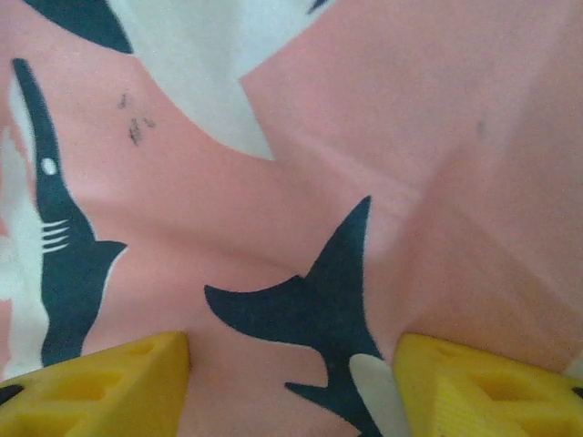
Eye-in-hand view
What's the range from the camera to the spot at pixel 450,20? 6.4 centimeters
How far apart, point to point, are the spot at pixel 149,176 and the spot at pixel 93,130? 1.9 centimeters
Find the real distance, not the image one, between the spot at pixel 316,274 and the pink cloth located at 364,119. 3.9 centimeters
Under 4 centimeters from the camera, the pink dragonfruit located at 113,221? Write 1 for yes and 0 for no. No pink dragonfruit in view
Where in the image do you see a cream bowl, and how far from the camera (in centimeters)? Cream bowl not visible
